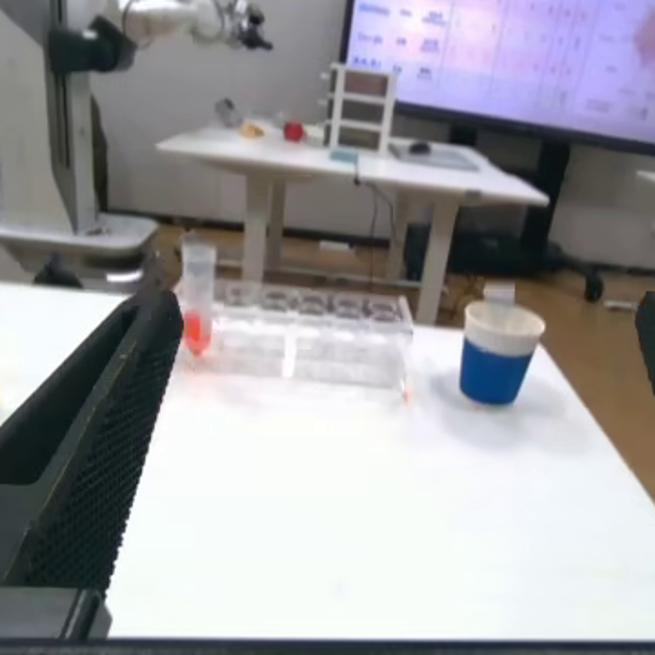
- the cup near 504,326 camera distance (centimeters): 59.5
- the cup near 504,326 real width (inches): 2.5
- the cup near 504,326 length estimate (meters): 0.103
